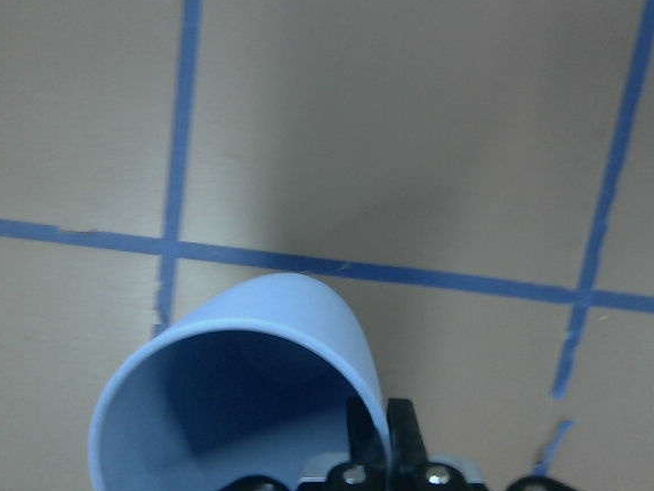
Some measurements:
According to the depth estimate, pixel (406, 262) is 31 cm from the camera.
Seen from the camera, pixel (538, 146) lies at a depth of 29 cm.
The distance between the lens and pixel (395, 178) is 30 cm.
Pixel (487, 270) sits 30 cm from the camera.
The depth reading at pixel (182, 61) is 29 cm.
